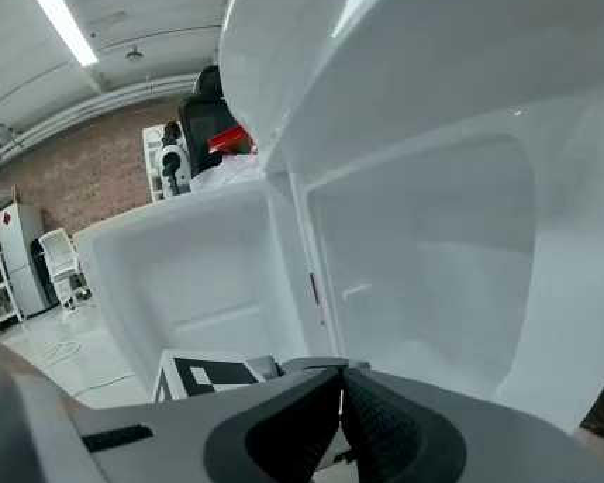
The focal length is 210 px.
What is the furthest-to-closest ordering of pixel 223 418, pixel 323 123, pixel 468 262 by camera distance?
pixel 468 262 > pixel 323 123 > pixel 223 418

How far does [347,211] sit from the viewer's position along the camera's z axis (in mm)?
266

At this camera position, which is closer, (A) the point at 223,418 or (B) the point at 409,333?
(A) the point at 223,418

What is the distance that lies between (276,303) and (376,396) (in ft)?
0.84

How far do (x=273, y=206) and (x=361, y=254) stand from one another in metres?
0.13

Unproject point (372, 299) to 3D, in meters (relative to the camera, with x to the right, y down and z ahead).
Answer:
(0.100, 0.083, 0.288)

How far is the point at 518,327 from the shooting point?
0.498ft

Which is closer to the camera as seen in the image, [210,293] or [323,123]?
[323,123]

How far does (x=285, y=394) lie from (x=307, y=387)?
0.035 ft

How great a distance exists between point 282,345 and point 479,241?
32.1 centimetres

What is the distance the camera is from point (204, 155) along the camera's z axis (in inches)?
45.07

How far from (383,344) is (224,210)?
0.31 m

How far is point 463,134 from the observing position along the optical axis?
6.5 centimetres

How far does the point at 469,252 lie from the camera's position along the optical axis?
21.4 centimetres

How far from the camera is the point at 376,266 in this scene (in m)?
0.29

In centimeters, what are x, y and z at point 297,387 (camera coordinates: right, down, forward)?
(-0.4, 5.9, 7.6)

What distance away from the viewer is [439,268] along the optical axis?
0.26 meters

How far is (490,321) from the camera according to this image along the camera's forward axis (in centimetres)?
18.9

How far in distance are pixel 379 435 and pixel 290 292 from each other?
230mm

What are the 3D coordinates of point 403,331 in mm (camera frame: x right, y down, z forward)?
(167, 151, 308)

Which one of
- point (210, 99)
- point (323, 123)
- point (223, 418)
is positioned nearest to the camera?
point (223, 418)

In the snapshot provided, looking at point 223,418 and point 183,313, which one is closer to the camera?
point 223,418

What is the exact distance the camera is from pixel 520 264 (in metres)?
0.15
